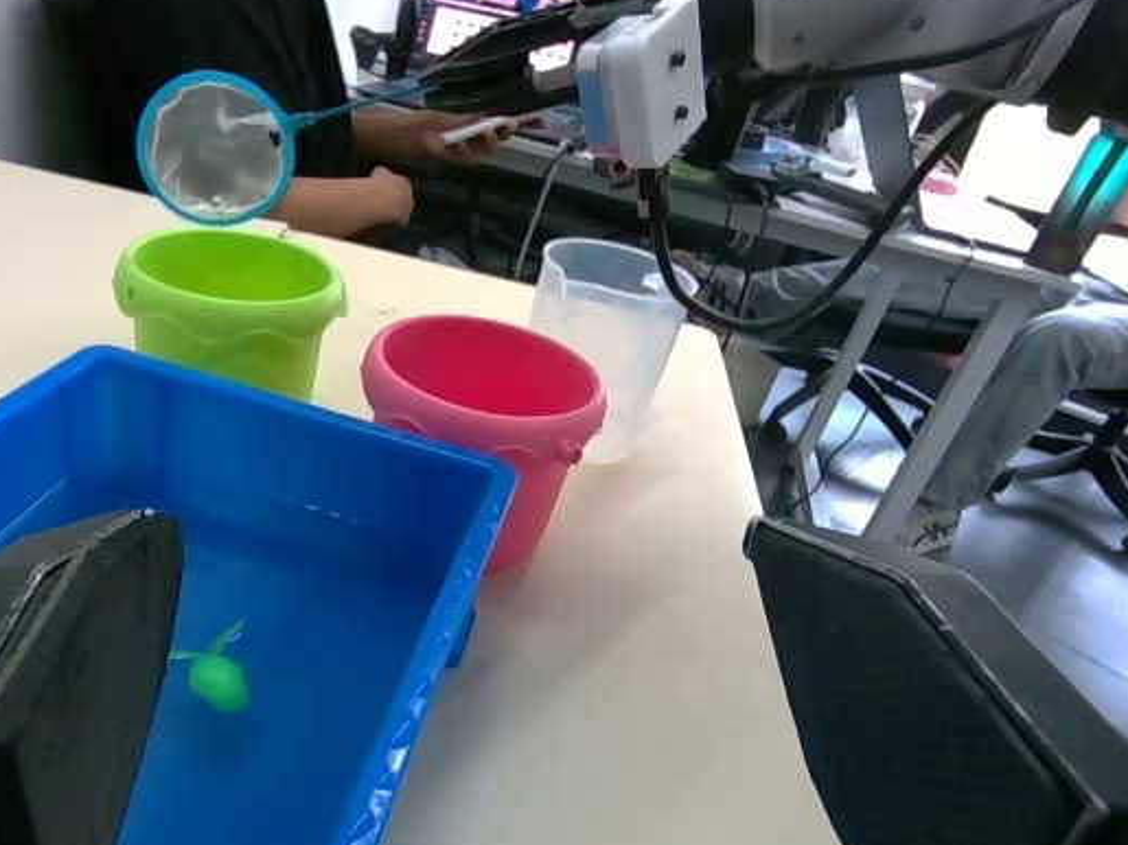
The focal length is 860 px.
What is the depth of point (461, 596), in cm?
24.4
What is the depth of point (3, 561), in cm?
7.1
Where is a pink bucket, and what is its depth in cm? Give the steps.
Position in the image: (496, 388)
Edges: (427, 318), (560, 492)
Apparent span = sqrt((560 - 427)**2 + (492 - 318)**2) = 219 px
Real span ~ 10.0 cm
Distance = focal length * real span / apparent span = 860 * 10.0 / 219 = 39.3 cm
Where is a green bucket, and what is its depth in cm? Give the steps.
Position in the image: (228, 305)
Edges: (116, 269), (325, 329)
Apparent span = sqrt((325 - 116)**2 + (329 - 269)**2) = 217 px
Real span ~ 9.5 cm
Distance = focal length * real span / apparent span = 860 * 9.5 / 217 = 37.6 cm
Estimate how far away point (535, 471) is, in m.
0.344
